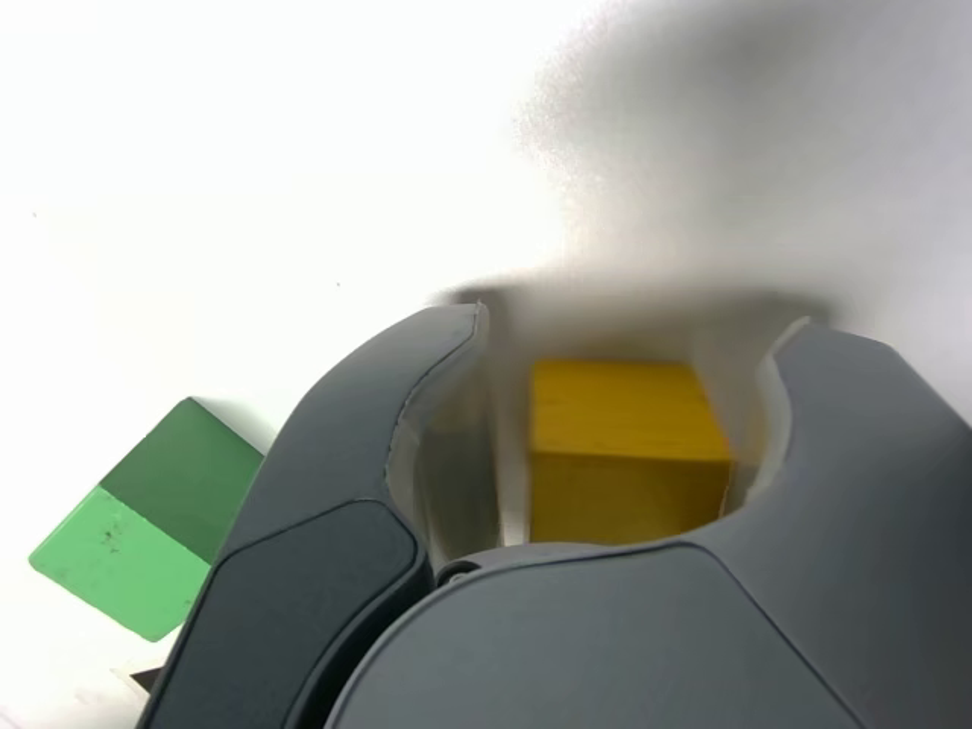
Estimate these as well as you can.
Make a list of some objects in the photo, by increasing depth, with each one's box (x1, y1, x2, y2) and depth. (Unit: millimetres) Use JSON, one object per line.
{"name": "yellow block", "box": [532, 361, 732, 544], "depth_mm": 117}
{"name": "green block", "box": [29, 486, 210, 641], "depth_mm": 144}
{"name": "green block", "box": [100, 399, 261, 563], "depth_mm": 154}

